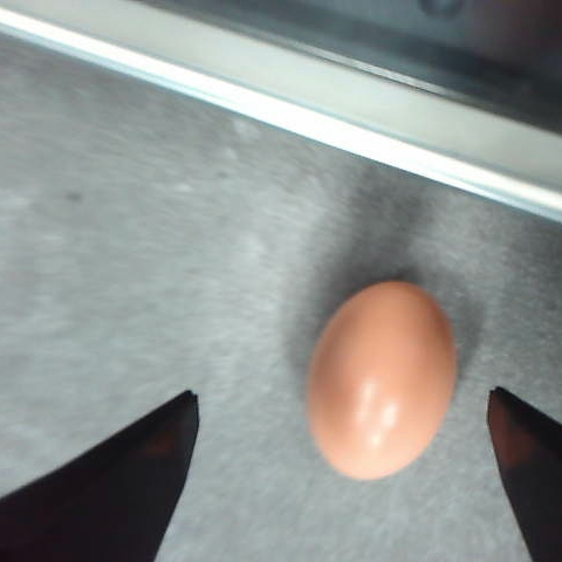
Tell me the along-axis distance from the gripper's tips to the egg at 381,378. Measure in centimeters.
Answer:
2.4 cm.
